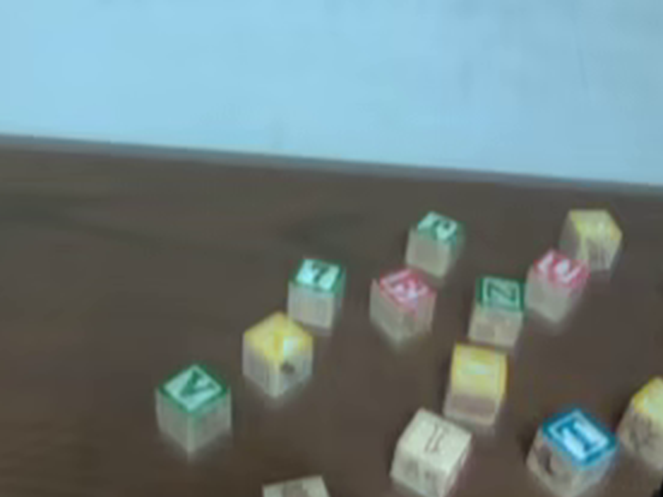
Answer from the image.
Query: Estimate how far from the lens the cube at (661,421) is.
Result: ~41.4 cm
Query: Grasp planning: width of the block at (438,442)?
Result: ~3.2 cm
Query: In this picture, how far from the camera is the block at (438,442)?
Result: ~39.7 cm
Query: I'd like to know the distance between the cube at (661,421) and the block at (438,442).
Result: ~12.4 cm
